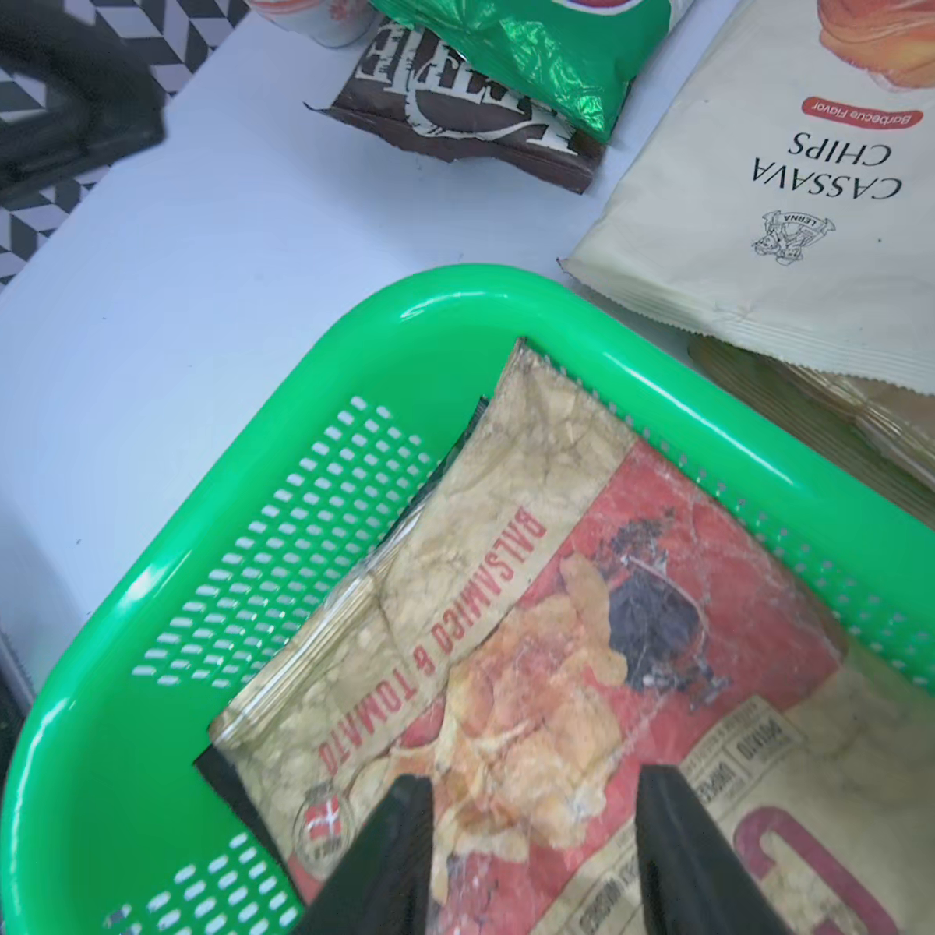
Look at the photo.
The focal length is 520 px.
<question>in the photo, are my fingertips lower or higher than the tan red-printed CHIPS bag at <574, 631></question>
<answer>lower</answer>
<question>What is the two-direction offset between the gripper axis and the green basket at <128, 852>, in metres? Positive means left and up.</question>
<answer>(0.133, -0.103)</answer>
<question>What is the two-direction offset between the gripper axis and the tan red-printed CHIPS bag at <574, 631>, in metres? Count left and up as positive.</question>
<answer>(-0.027, -0.039)</answer>
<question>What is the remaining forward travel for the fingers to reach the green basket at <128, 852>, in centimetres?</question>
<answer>4.8</answer>
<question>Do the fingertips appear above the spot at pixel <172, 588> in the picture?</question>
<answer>no</answer>
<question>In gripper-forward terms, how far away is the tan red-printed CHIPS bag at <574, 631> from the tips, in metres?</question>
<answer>0.083</answer>
